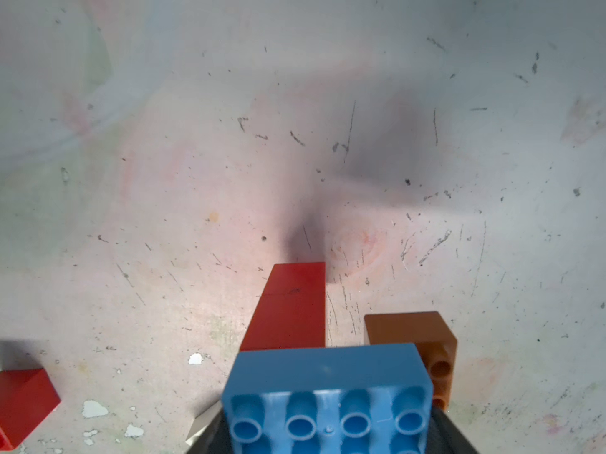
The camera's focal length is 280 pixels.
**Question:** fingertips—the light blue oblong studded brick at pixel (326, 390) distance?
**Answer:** Looks like 2.4 centimetres.

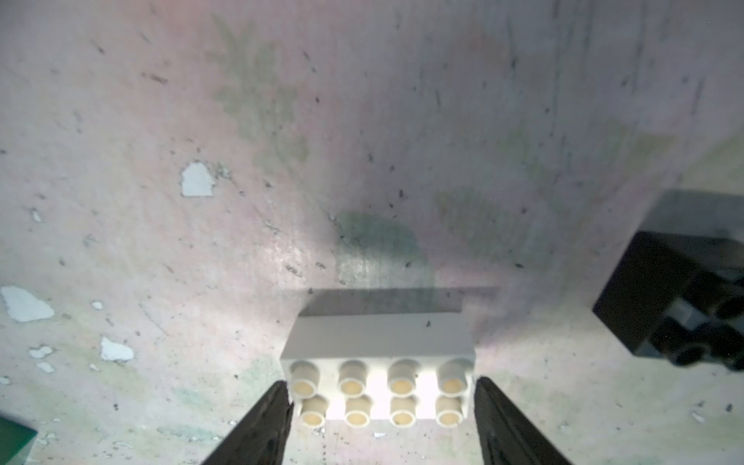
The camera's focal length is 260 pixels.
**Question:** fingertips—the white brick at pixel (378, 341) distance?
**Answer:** Looks like 1.9 centimetres.

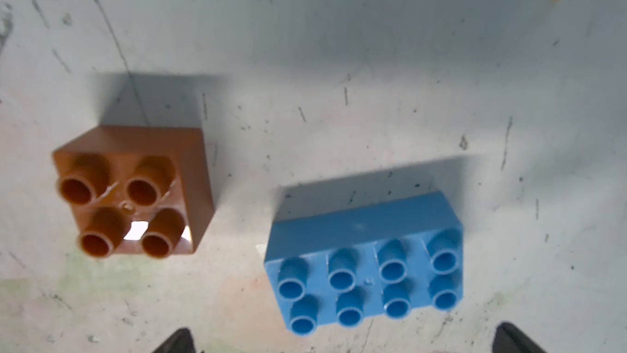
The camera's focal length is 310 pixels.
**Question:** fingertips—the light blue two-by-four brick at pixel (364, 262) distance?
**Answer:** Looks like 2.2 centimetres.

